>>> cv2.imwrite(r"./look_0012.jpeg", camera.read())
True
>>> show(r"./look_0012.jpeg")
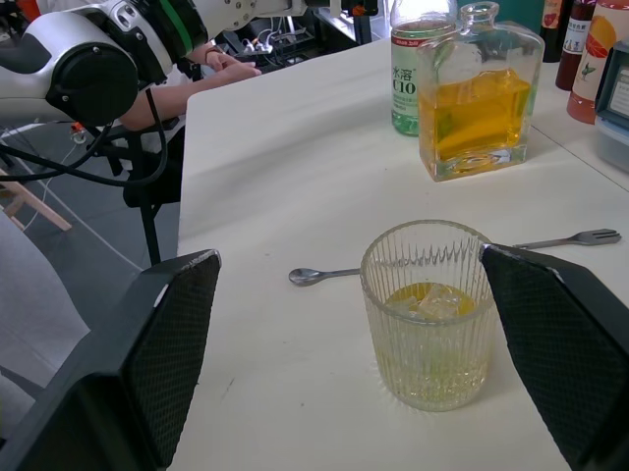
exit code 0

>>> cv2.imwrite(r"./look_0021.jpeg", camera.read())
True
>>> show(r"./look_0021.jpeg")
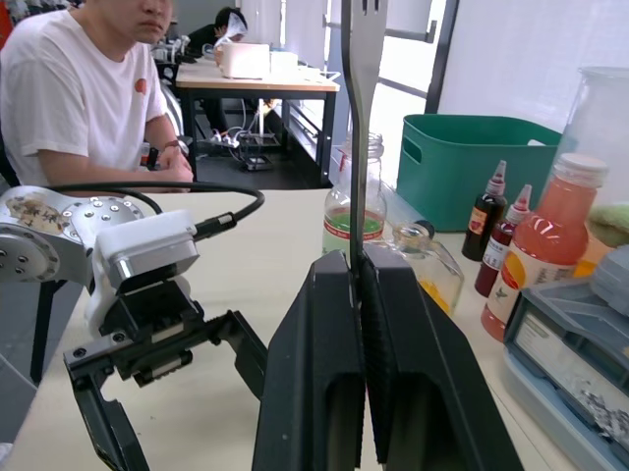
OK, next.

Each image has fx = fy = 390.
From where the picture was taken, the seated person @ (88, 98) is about eighty-seven centimetres away.
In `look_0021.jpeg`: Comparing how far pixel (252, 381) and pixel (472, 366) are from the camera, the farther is pixel (252, 381).
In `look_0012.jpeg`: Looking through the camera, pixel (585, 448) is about seven centimetres away.
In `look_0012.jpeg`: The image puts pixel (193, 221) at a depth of thirty-nine centimetres.
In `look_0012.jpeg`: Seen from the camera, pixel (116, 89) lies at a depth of twenty-nine centimetres.
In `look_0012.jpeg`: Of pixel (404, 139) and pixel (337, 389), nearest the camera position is pixel (337, 389).
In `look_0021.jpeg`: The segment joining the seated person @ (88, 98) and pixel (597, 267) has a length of ninety-eight centimetres.
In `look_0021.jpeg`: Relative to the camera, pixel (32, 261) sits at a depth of twenty-seven centimetres.
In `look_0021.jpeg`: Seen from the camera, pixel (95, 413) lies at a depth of seventeen centimetres.
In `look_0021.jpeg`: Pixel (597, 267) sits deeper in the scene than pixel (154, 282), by ten centimetres.
